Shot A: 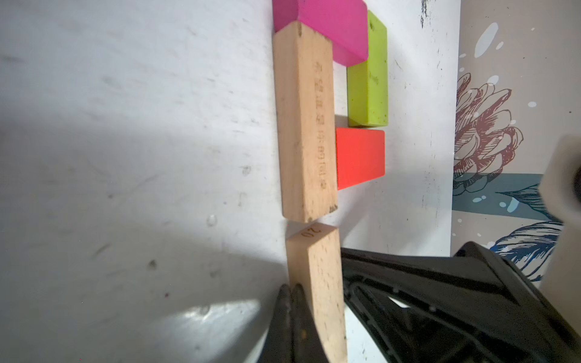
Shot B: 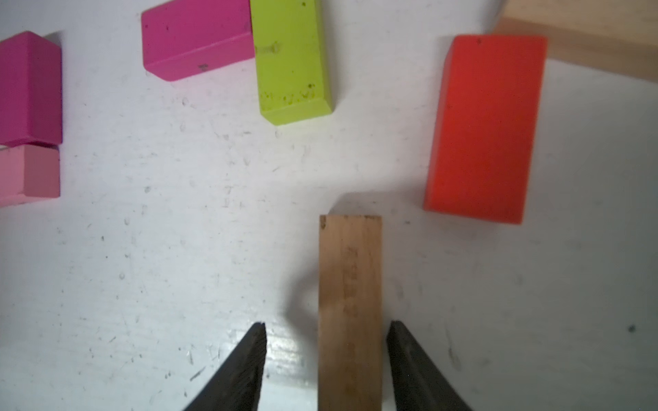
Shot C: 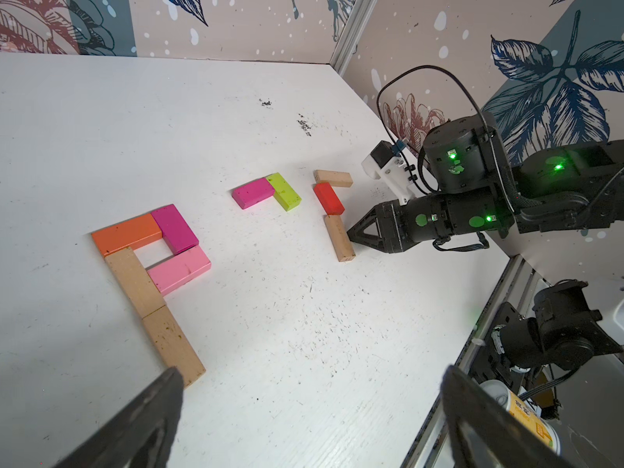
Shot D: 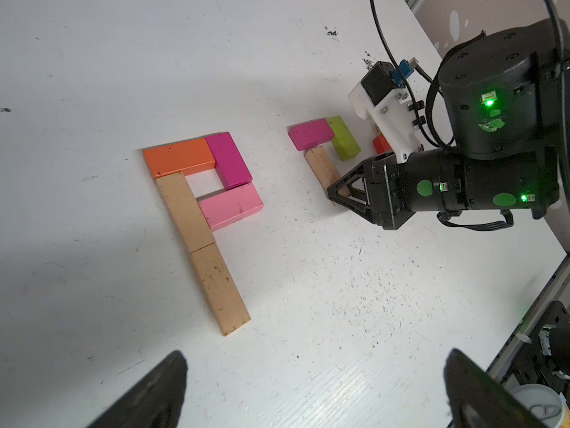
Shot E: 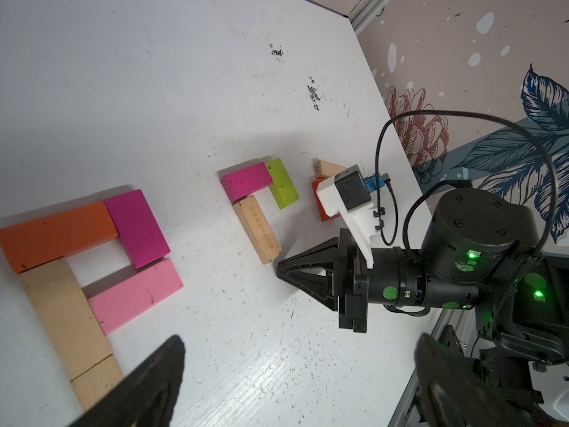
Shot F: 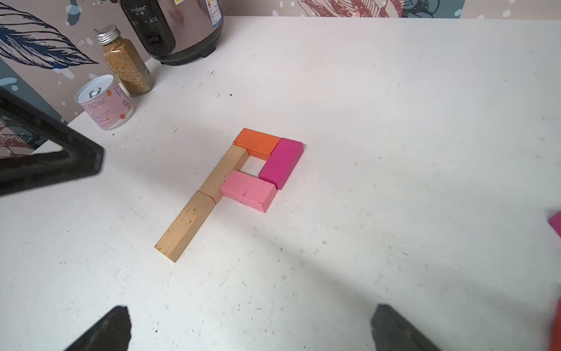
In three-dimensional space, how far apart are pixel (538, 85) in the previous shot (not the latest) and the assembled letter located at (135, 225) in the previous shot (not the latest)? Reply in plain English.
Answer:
The assembled letter located at (135, 225) in the previous shot (not the latest) lies at a distance from pixel (538, 85) in the previous shot (not the latest) of about 694 millimetres.
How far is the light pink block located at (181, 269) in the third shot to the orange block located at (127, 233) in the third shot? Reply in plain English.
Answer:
The straight-line distance between the light pink block located at (181, 269) in the third shot and the orange block located at (127, 233) in the third shot is 69 millimetres.
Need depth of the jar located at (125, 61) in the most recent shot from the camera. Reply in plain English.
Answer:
The jar located at (125, 61) in the most recent shot sits 429 millimetres from the camera.
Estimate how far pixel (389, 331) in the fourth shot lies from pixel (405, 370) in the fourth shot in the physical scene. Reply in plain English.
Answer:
distance from pixel (405, 370) in the fourth shot to pixel (389, 331) in the fourth shot is roughly 42 millimetres
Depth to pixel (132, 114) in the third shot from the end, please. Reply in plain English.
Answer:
Seen from the camera, pixel (132, 114) in the third shot from the end lies at a depth of 293 millimetres.
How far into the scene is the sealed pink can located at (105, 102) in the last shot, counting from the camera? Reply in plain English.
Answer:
The z-distance from the camera to the sealed pink can located at (105, 102) in the last shot is 395 millimetres.
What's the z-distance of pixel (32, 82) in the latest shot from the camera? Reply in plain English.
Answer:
The distance between the lens and pixel (32, 82) in the latest shot is 458 millimetres.
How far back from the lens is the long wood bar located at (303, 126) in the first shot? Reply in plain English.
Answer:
The camera sees the long wood bar located at (303, 126) in the first shot at a depth of 82 millimetres.
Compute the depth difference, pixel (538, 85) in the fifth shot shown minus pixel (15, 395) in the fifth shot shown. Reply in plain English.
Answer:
Pixel (538, 85) in the fifth shot shown is more remote from the camera than pixel (15, 395) in the fifth shot shown by 261 millimetres.
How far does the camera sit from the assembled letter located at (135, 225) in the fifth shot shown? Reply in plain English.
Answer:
Relative to the camera, the assembled letter located at (135, 225) in the fifth shot shown sits at a depth of 213 millimetres.
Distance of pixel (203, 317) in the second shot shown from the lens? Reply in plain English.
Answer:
The distance between the camera and pixel (203, 317) in the second shot shown comes out to 118 millimetres.
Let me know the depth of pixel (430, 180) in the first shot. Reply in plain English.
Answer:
The picture puts pixel (430, 180) in the first shot at a depth of 305 millimetres.
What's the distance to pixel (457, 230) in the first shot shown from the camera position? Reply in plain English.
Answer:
Pixel (457, 230) in the first shot shown sits 492 millimetres from the camera.
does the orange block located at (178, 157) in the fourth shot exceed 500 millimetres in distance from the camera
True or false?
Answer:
false
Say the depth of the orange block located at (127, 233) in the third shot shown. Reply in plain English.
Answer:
The z-distance from the camera to the orange block located at (127, 233) in the third shot shown is 290 millimetres.
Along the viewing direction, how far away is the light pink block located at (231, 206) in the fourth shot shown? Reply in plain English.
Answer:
The camera is separated from the light pink block located at (231, 206) in the fourth shot shown by 276 millimetres.
